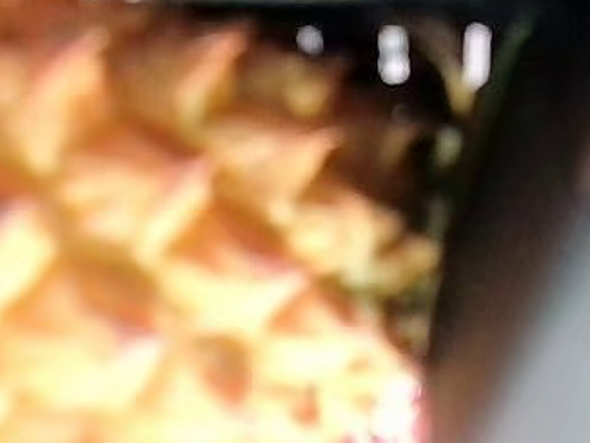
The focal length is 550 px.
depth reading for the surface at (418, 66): 8.7 centimeters
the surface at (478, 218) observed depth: 7.2 centimeters
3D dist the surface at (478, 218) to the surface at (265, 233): 2.9 centimeters
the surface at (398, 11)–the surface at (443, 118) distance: 1.9 centimeters
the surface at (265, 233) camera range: 7.7 centimeters
